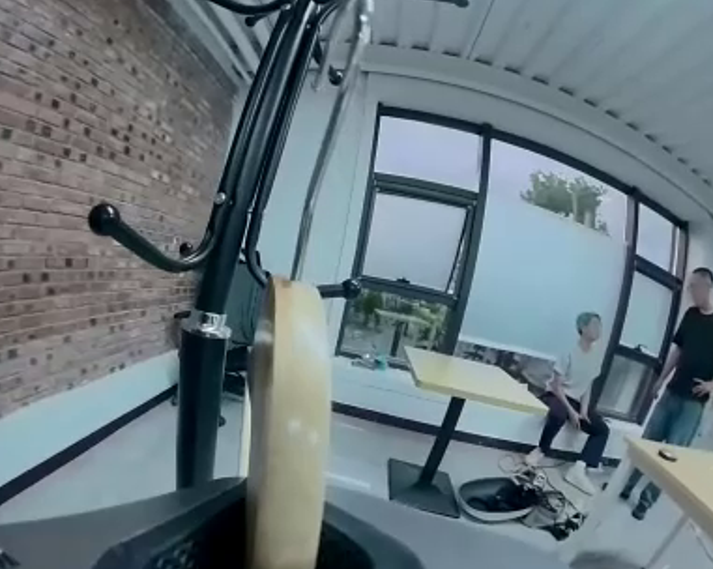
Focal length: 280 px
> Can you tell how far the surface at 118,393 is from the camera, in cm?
116.3 cm
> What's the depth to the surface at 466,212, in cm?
249.5 cm
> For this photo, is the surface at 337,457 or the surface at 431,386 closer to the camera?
the surface at 431,386
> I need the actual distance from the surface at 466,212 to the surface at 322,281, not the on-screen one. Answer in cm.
138.1 cm
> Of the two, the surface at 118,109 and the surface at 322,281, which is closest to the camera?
the surface at 118,109
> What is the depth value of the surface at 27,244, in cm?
60.0 cm
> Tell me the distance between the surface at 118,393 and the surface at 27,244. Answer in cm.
102.0 cm
